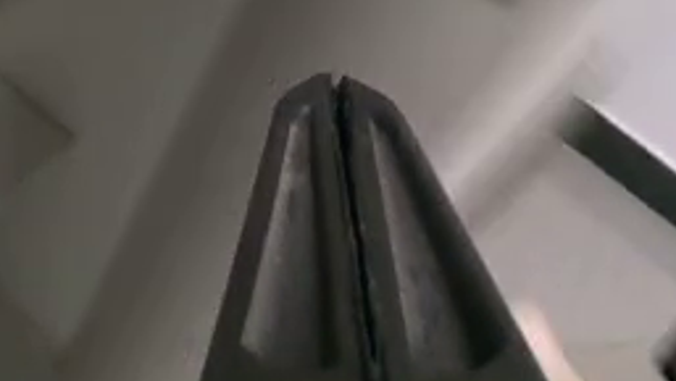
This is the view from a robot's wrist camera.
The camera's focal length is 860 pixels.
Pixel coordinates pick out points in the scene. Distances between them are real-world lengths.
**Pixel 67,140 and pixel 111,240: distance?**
I get 3.4 inches.

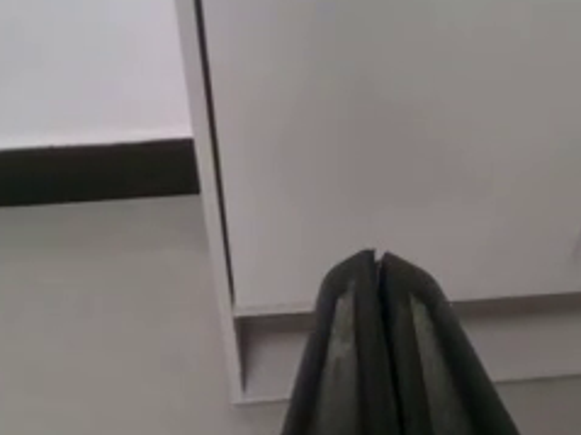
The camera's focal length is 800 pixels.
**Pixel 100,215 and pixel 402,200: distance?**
I get 14.7 inches.

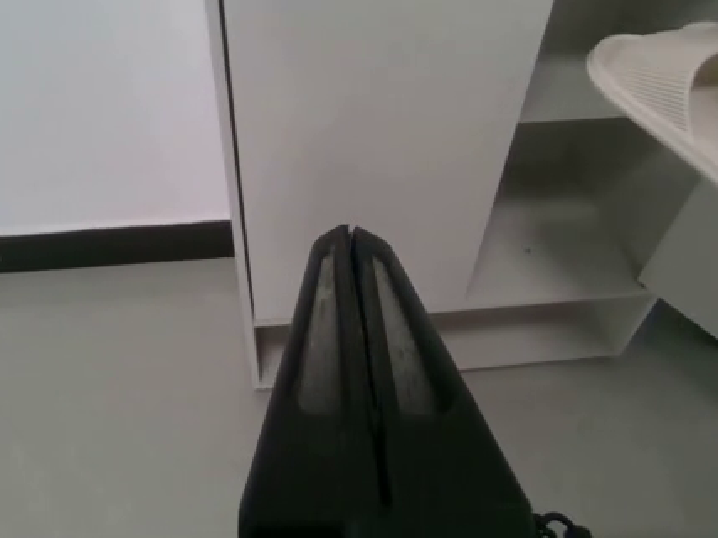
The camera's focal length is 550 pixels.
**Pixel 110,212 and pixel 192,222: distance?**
I get 4.4 inches.

